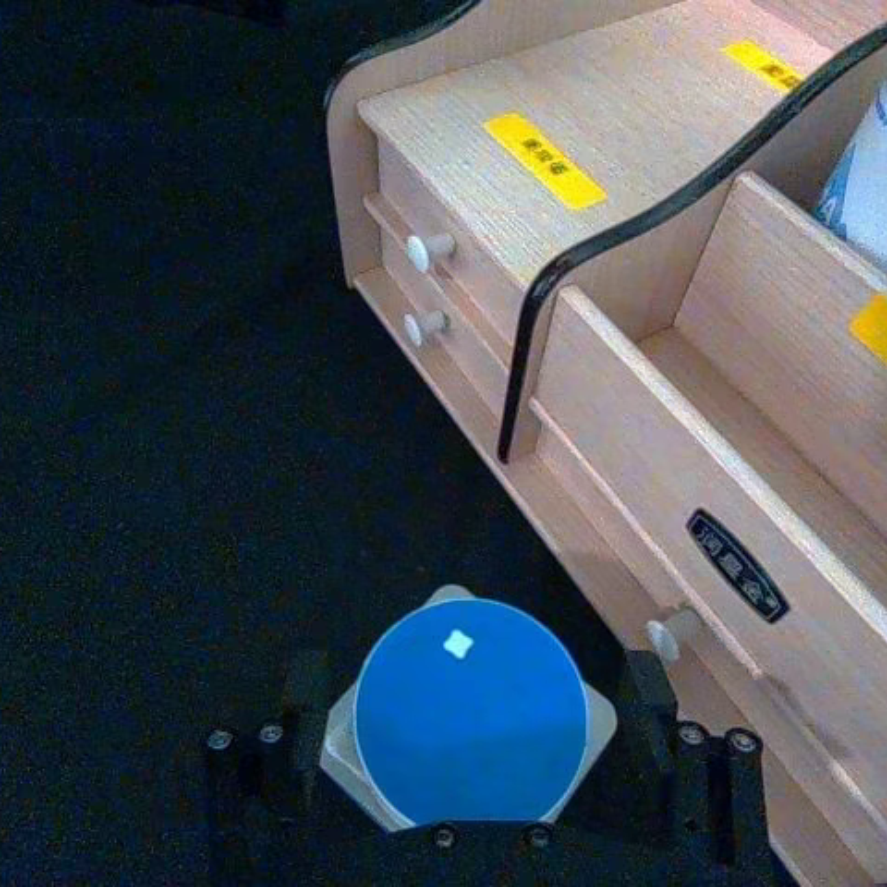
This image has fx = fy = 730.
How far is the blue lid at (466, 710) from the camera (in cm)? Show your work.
Physical span ≈ 5.2 cm
Opposite edges: (355, 714), (584, 706)
Apparent span = √((584 - 355)² + (714 - 706)²) = 229 px
Depth = focal length · physical span / apparent span = 730 · 5.2 / 229 = 16.6 cm
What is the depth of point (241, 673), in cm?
21.9
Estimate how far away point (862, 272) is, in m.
0.173
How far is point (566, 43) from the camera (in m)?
0.266
